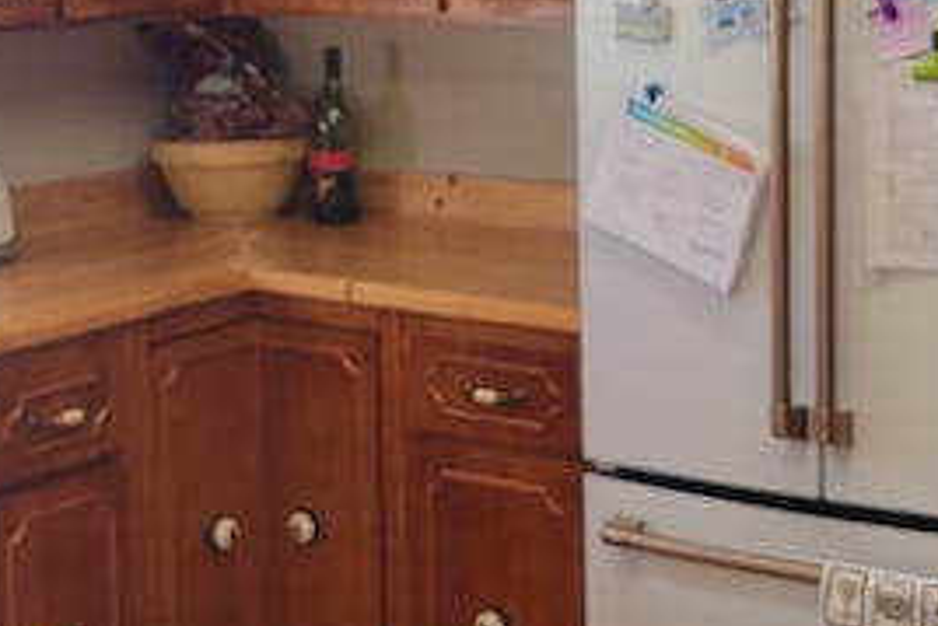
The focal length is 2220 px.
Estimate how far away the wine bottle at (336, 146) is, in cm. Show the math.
Edges: (327, 46), (336, 225)
Physical span ≈ 34.1 cm
Span in pixels = sqrt((336 - 327)^2 + (225 - 46)^2) = 179 px
Distance = focal length * physical span / span in pixels = 2220 * 34.1 / 179 = 422.9 cm
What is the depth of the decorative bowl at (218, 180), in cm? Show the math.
Edges: (150, 162), (304, 160)
Physical span ≈ 28.9 cm
Span in pixels = sqrt((304 - 150)^2 + (162 - 160)^2) = 154 px
Distance = focal length * physical span / span in pixels = 2220 * 28.9 / 154 = 416.6 cm
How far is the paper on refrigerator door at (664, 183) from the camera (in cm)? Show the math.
Edges: (598, 147), (754, 227)
Physical span ≈ 24.3 cm
Span in pixels = sqrt((754 - 598)^2 + (227 - 147)^2) = 175 px
Distance = focal length * physical span / span in pixels = 2220 * 24.3 / 175 = 308.3 cm
